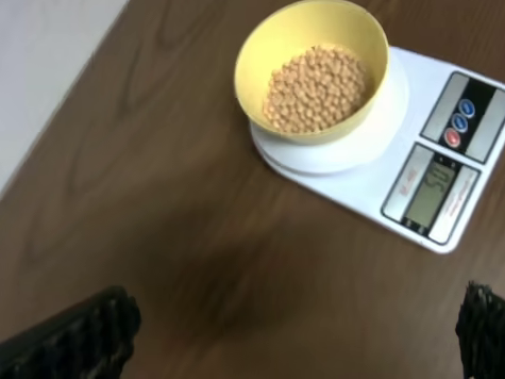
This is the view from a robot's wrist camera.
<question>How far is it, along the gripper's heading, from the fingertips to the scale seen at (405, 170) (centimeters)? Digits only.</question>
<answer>19.0</answer>
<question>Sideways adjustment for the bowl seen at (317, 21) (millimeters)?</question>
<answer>right: 15</answer>
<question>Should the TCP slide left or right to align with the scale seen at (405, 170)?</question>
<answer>right</answer>
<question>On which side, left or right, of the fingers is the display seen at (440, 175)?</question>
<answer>right</answer>
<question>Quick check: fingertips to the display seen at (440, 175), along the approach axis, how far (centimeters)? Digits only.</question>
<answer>18.4</answer>
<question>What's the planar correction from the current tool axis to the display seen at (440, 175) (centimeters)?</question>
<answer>right: 11.4, then down: 4.1</answer>
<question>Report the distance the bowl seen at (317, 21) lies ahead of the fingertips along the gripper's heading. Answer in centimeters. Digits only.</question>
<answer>24.8</answer>
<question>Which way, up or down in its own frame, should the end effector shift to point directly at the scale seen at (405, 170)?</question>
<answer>down</answer>
